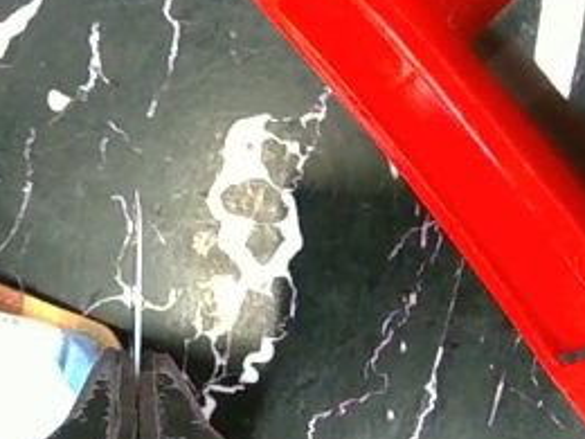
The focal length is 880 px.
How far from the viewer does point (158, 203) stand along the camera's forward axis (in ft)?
0.758

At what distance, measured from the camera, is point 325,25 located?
17.9cm

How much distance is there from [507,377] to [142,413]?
0.121m

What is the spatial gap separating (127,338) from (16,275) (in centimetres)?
3.8

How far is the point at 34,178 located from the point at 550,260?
140 millimetres

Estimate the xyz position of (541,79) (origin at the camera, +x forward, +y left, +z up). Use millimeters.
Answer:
(193, -50, 28)

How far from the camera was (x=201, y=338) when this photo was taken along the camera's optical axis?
0.755ft

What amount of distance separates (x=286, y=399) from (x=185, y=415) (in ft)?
0.383

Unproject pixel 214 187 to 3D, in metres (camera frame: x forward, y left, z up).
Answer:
(0.227, 0.020, 0.008)

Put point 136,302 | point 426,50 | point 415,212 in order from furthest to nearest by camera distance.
1. point 136,302
2. point 415,212
3. point 426,50

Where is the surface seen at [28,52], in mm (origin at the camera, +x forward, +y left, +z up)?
(238, 73, 46)

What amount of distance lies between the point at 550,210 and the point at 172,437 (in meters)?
0.089

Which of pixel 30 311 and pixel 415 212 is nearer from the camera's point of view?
pixel 415 212

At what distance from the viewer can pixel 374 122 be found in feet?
0.593

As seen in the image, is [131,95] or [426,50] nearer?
[426,50]

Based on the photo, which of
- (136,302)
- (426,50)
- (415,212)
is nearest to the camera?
(426,50)

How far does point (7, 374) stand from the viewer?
23.8 cm

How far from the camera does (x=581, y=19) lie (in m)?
0.190

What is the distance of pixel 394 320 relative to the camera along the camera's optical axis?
21.7 cm

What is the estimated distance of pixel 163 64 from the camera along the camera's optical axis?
0.228 meters

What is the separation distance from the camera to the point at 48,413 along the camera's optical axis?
23.3 centimetres

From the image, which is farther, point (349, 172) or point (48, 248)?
point (48, 248)

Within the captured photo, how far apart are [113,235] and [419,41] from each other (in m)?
0.104
